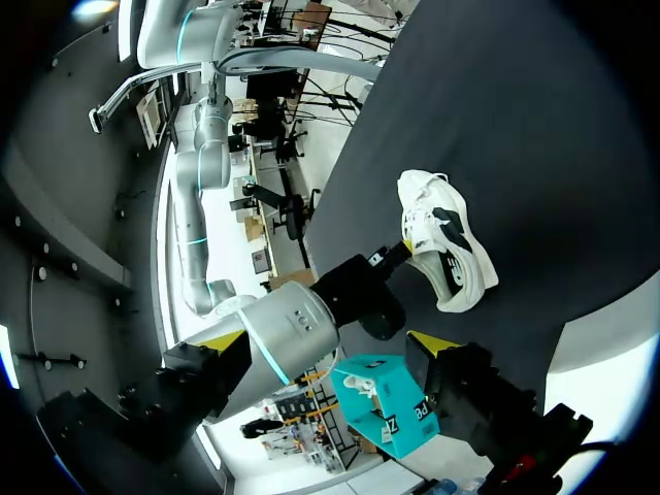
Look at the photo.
viewer distance to the spot at pixel (301,246) (cm):
365.9
farthest of the spot at pixel (278,410) and the spot at pixel (441,272):
spot at pixel (278,410)
Euclidean the spot at pixel (198,118)–the spot at pixel (354,369) (cm):
100.3
camera-to-spot at pixel (354,369) distance (cm):
61.0
closer one (the spot at pixel (276,229), the spot at pixel (198,118)):
spot at pixel (198,118)
estimated 3D distance, the spot at pixel (276,229) to the spot at pixel (301,246) (cm):
52.2
camera depth of the spot at pixel (318,231) (cm):
104.3
